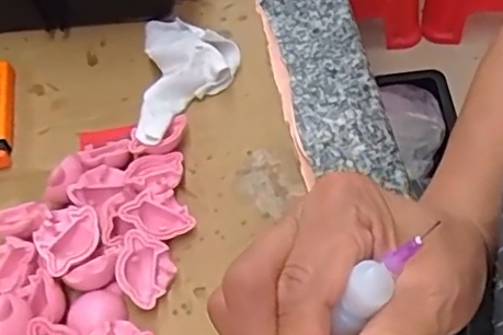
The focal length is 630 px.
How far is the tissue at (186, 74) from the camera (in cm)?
39.4
